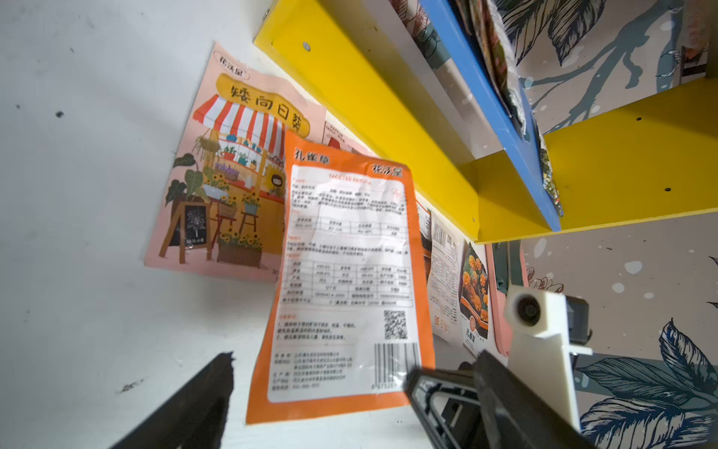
Not the length, the width: how wide is the orange-edged seed bag seen at [347, 335] (mm)? Reply in plain English.

About 98 mm, judging by the image.

What's the distance from my viewpoint to the orange-edged seed bag seen at [347, 335] (mm)? Reply in plain English.

It's roughly 148 mm from the lens.

